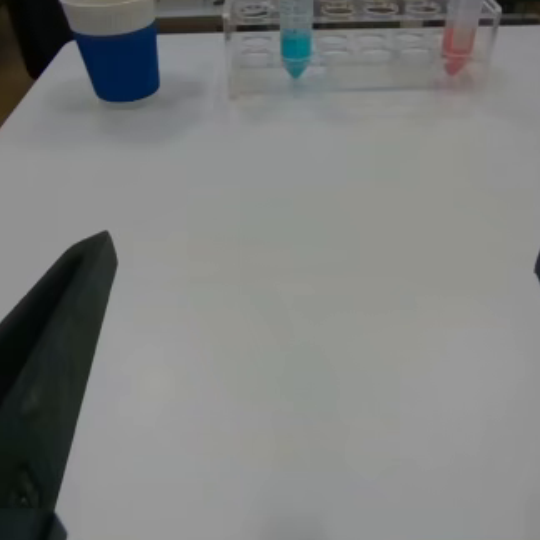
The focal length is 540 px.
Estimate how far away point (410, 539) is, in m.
0.21
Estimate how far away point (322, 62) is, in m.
0.50
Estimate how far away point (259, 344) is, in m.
0.29
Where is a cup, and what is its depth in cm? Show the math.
Position in the image: (110, 5)
Opposite edges: (78, 43), (156, 38)
Span in pixels = √((156 - 78)² + (43 - 38)²) = 78 px
Real span ≈ 6.4 cm
Distance from the camera = focal length · real span / span in pixels = 540 · 6.4 / 78 = 44.3 cm
